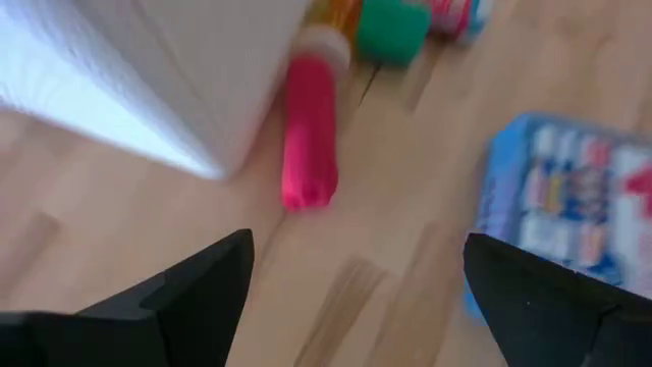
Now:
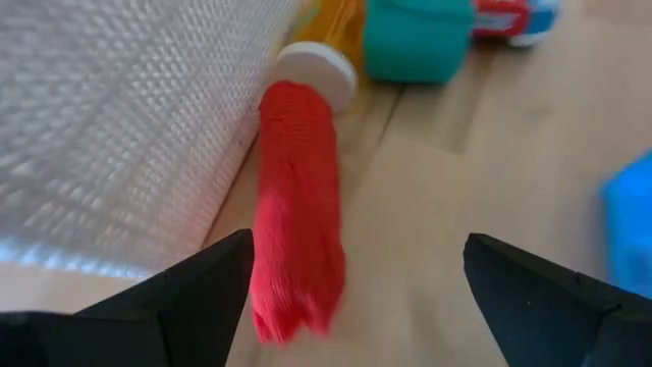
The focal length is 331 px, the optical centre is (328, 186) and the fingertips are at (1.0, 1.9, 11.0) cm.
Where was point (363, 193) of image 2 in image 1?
[349, 134]
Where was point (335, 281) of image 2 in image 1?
[334, 177]
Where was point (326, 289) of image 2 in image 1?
[329, 181]
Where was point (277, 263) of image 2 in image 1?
[303, 164]
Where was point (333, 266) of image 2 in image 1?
[333, 168]
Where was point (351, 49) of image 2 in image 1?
[348, 37]
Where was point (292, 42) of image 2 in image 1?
[309, 29]
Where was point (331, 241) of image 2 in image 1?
[332, 152]
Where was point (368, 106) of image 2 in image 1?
[354, 76]
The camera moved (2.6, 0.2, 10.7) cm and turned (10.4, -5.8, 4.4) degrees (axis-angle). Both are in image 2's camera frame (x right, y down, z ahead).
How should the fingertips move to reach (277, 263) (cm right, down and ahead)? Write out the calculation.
Match in image 1: (303, 164)
Lens distortion: small
With the camera's turn undone = (303, 164) rotated by (-10.4, 5.8, -4.4) degrees = (337, 225)
Parallax in x = 337 - 277 = 60 px
Pixels from centre = 337 - 328 = 9 px
Depth = (focal length * move right - pixels from centre * move ahead) / parallax = (331 * 2.6 - 9 * 10.7) / 60 = (860.6 - 96.3) / 60 = 764.3 / 60 = 12.7 cm
Right of the camera = (x - centre x) * depth / focal length = (277 - 328) * 12.7 / 331 = -2.0 cm
Down from the camera = (y - centre y) * depth / focal length = (263 - 186) * 12.7 / 331 = 3.0 cm
Offset = (right, down, depth) - fingertips = (-2.0, 3.0, 12.7) - (1.0, 1.9, 11.0) = (-3.0, 1.1, 1.7) cm
Between the fingers? maybe
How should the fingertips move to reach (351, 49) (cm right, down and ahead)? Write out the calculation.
Match in image 1: (348, 37)
Lens distortion: small
With the camera's turn undone = (348, 37) rotated by (-10.4, 5.8, -4.4) degrees = (371, 101)
Parallax in y = 101 - 49 = 52 px
Pixels from centre = 101 - 186 = -85 px
Depth = (focal length * move down - pixels from centre * move ahead) / parallax = (331 * 0.2 - (-85) * 10.7) / 52 = (66.2 - (-909.5)) / 52 = 975.7 / 52 = 18.8 cm
Right of the camera = (x - centre x) * depth / focal length = (351 - 328) * 18.8 / 331 = 1.3 cm
Down from the camera = (y - centre y) * depth / focal length = (49 - 186) * 18.8 / 331 = -7.8 cm
Offset = (right, down, depth) - fingertips = (1.3, -7.8, 18.8) - (1.0, 1.9, 11.0) = (0.3, -9.7, 7.8) cm
Between the fingers? no
